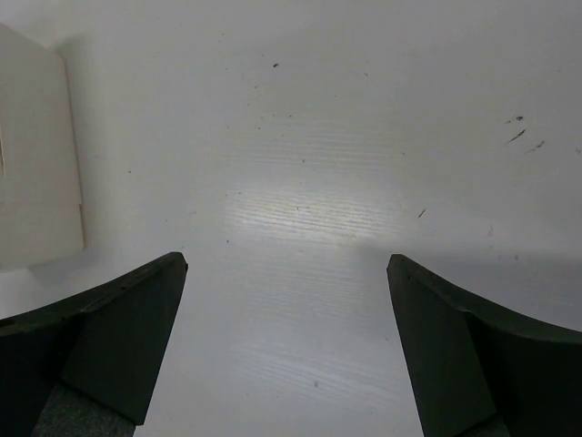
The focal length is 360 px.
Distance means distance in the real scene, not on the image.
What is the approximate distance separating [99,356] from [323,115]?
0.246 m

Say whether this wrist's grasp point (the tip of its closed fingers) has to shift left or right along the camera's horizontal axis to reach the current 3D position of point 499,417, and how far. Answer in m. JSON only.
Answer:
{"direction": "right", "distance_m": 0.046}

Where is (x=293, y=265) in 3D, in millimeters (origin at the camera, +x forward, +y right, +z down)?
(300, -5, 41)

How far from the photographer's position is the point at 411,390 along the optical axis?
0.260 meters

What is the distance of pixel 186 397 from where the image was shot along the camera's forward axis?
1.119ft

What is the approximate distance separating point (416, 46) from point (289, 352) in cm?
26.2

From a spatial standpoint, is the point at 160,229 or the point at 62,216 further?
the point at 62,216

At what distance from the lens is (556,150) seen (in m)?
0.228

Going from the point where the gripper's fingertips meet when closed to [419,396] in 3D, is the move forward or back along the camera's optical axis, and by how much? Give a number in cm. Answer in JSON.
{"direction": "back", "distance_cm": 3.7}

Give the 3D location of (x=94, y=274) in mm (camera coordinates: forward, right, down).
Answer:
(397, -230, 66)

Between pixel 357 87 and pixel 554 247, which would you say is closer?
pixel 554 247

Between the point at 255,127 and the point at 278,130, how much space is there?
0.080ft

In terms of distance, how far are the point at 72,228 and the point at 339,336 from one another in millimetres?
315

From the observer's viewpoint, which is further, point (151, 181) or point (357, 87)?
point (151, 181)

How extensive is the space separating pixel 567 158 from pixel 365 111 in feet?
0.456

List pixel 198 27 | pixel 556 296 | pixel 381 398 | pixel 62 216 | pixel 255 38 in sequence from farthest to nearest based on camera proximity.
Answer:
pixel 62 216
pixel 198 27
pixel 255 38
pixel 381 398
pixel 556 296

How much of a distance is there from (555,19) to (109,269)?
44.6 centimetres

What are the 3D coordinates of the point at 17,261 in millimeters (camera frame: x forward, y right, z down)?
(330, -263, 43)

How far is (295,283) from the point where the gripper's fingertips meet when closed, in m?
0.154

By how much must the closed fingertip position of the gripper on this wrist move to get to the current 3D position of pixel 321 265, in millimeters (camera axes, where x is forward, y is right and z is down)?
(141, 24, 21)

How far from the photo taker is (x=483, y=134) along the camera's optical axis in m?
0.246

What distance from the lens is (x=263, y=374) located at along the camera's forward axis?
30.9 centimetres

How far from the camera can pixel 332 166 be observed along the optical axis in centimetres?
28.9

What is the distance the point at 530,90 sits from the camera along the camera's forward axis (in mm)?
235

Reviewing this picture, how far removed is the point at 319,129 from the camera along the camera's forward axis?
0.294 m

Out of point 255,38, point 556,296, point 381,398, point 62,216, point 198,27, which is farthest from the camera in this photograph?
point 62,216

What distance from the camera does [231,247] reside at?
32.5cm
